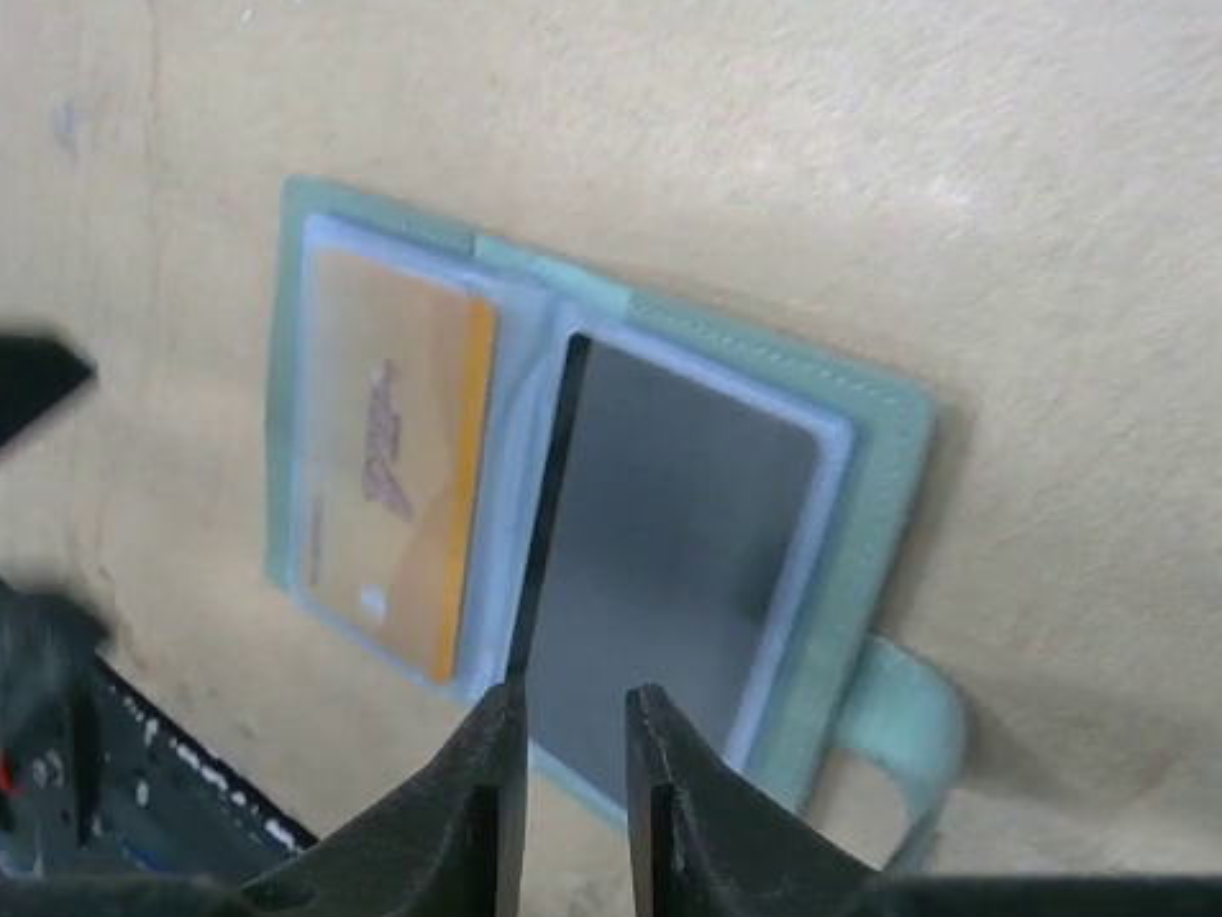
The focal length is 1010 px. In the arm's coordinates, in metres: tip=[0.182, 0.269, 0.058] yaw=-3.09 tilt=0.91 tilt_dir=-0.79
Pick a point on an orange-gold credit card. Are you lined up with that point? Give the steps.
Orange-gold credit card: pixel (398, 341)
Where the gripper would land if it went straight down: (715, 645)
Gap right in the image ≈ -0.088 m
Gap up in the image ≈ 0.052 m
Image right, in the arm's axes = (cos(yaw), sin(yaw)) = (cos(-3.09), sin(-3.09)) = (-0.999, -0.052)
Image up, in the arm's axes = (-sin(yaw), cos(yaw)) = (0.052, -0.999)
Move = gap right * image right + gap up * image up = -0.088 * (-0.999, -0.052) + 0.052 * (0.052, -0.999) = (0.091, -0.047) m
Goal = tip + move = (0.182, 0.269) + (0.091, -0.047) = (0.273, 0.222) m
Distance to move = sqrt(0.091^2 + (-0.047)^2) = 0.102 m
Lined up (within 0.02 m)? 0.102 >= 0.02, so no
